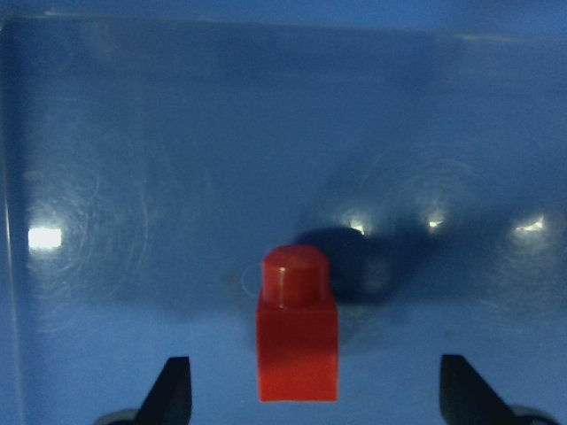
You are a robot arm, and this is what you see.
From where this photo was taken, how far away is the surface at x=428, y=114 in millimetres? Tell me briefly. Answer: About 169 mm from the camera.
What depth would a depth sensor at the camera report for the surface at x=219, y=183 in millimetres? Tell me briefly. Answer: Close to 177 mm.
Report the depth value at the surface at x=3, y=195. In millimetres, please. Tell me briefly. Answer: 178 mm, roughly.
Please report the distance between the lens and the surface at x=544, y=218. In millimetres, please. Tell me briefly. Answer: 176 mm from the camera.
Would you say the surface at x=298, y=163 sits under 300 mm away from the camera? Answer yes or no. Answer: yes
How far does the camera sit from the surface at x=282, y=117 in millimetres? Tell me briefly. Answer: Looks like 171 mm.
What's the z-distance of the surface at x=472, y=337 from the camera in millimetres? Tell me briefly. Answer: Roughly 186 mm from the viewpoint.
